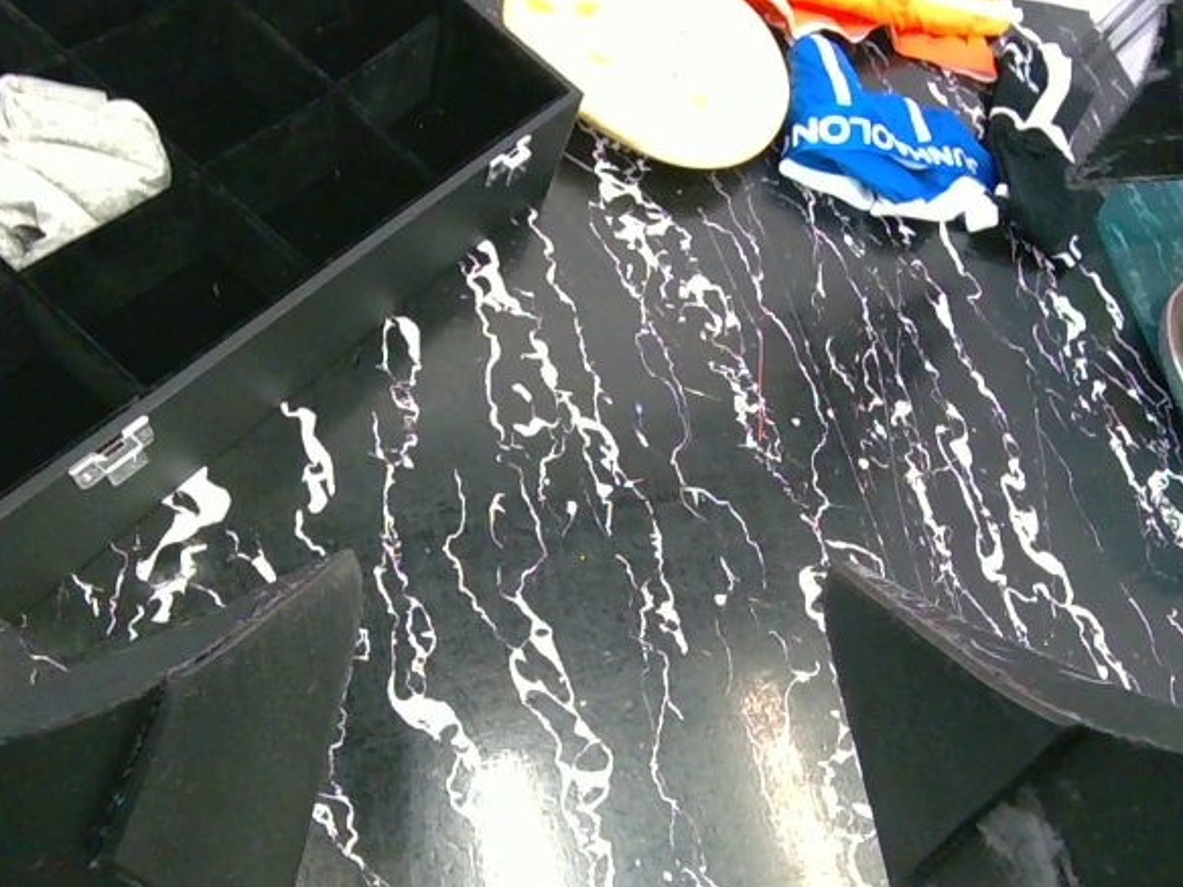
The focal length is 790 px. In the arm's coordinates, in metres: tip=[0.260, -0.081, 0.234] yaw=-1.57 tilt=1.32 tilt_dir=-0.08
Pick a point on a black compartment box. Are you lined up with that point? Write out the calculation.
Black compartment box: at (356, 128)
Where the gripper would land if it went straight down: (437, 730)
Offset right in the image ≈ -0.075 m
Offset up in the image ≈ 0.271 m
Image right, in the arm's axes = (cos(yaw), sin(yaw)) = (cos(-1.57), sin(-1.57)) = (0.001, -1.000)
Image up, in the arm's axes = (-sin(yaw), cos(yaw)) = (1.000, 0.001)
Move = offset right × image right + offset up × image up = -0.075 × (0.001, -1.000) + 0.271 × (1.000, 0.001) = (0.271, 0.075) m
Goal = tip + move = (0.260, -0.081) + (0.271, 0.075) = (0.531, -0.006) m
Length of the move = √(0.271² + 0.075²) = 0.281 m
Lined up (within 0.02 m)? 0.281 ≥ 0.02, so no
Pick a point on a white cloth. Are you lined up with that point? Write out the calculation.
White cloth: at (72, 155)
Where the gripper would land if it went straight down: (437, 730)
Offset right in the image ≈ -0.179 m
Offset up in the image ≈ 0.209 m
Image right, in the arm's axes = (cos(yaw), sin(yaw)) = (cos(-1.57), sin(-1.57)) = (0.001, -1.000)
Image up, in the arm's axes = (-sin(yaw), cos(yaw)) = (1.000, 0.001)
Move = offset right × image right + offset up × image up = -0.179 × (0.001, -1.000) + 0.209 × (1.000, 0.001) = (0.209, 0.179) m
Goal = tip + move = (0.260, -0.081) + (0.209, 0.179) = (0.469, 0.098) m
Length of the move = √(0.209² + 0.179²) = 0.275 m
Lined up (within 0.02 m)? 0.275 ≥ 0.02, so no
